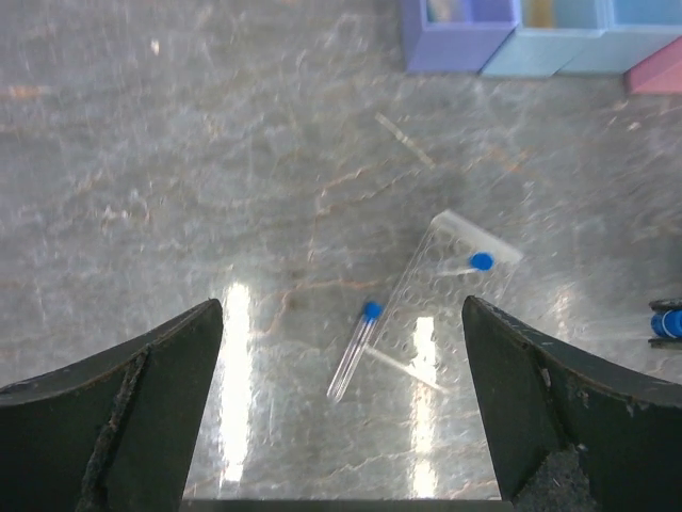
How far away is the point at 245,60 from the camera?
0.366 m

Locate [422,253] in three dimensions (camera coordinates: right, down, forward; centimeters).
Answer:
(6.7, -0.4, 36.9)

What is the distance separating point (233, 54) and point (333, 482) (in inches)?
14.82

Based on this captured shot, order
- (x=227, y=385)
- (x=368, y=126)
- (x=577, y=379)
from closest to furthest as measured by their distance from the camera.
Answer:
(x=577, y=379) < (x=227, y=385) < (x=368, y=126)

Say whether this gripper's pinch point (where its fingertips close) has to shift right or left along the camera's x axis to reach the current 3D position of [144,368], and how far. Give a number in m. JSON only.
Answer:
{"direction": "left", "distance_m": 0.043}

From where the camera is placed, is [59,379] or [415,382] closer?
[59,379]

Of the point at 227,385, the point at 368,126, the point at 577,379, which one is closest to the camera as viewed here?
the point at 577,379

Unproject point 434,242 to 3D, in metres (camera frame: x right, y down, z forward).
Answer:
(0.078, -0.013, 0.371)

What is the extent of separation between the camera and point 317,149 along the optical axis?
36.6 centimetres

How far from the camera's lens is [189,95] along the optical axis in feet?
1.174

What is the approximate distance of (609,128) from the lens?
1.316 feet

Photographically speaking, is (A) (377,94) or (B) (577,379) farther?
(A) (377,94)

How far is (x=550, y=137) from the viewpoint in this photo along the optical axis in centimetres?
39.3

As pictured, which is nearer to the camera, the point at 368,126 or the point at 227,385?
the point at 227,385

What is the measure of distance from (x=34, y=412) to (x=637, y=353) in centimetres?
46.0

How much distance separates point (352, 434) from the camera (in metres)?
0.351

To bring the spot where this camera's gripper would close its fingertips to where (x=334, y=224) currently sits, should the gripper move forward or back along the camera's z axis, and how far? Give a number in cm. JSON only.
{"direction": "forward", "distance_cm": 21.4}

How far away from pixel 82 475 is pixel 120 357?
0.026 metres

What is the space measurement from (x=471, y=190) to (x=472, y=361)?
0.883 ft

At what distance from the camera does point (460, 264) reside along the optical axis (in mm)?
372

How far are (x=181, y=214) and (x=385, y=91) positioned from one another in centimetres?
21.0

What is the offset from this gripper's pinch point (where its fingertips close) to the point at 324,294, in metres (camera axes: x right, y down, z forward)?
(-0.017, 0.013, 0.208)

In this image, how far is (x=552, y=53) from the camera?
352 millimetres

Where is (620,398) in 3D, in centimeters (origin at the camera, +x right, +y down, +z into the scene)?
(4.2, 2.2, 6.4)

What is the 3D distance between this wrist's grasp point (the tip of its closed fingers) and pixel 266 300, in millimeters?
213

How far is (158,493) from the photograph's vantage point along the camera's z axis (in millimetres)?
98

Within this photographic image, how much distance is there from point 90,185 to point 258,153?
0.462 feet
